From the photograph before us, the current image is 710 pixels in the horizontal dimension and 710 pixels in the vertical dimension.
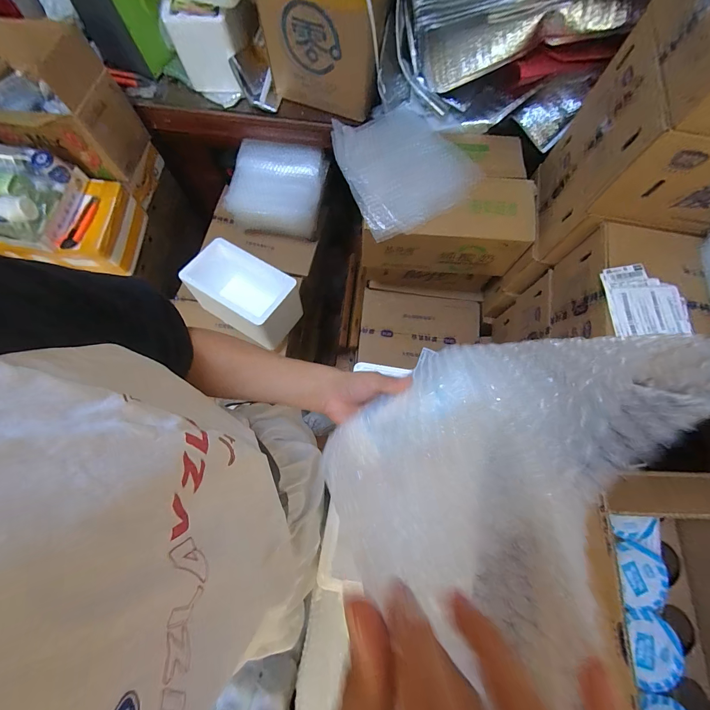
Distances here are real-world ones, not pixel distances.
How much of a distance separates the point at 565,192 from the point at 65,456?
2.874ft

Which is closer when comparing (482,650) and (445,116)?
(482,650)

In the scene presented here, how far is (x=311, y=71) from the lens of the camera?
0.784 metres

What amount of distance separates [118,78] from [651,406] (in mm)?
1259

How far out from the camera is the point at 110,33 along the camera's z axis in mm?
863

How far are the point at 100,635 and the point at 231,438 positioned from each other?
5.84 inches

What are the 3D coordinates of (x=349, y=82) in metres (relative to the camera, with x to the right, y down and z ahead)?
(-0.014, -0.665, 0.794)

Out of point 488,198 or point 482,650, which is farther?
point 488,198

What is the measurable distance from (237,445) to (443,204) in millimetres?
683

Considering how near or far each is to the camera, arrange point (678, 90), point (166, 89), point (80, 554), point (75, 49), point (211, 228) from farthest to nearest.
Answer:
point (211, 228) > point (166, 89) > point (75, 49) > point (678, 90) > point (80, 554)

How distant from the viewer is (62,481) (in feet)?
0.553

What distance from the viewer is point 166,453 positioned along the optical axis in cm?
22.8

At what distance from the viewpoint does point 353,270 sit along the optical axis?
1.123 meters

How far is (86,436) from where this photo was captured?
19.1cm

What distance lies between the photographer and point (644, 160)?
0.493 m

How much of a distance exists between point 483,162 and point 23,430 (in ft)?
2.999

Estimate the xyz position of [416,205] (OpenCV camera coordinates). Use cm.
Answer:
(14.0, -33.9, 73.7)

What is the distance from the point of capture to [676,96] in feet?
1.444

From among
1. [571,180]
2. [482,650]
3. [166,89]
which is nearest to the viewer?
[482,650]

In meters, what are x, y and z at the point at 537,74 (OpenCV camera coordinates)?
(0.409, -0.627, 0.729)

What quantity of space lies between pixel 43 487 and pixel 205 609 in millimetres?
157

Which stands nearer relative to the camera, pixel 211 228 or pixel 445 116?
pixel 445 116

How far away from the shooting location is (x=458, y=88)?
78.1 centimetres
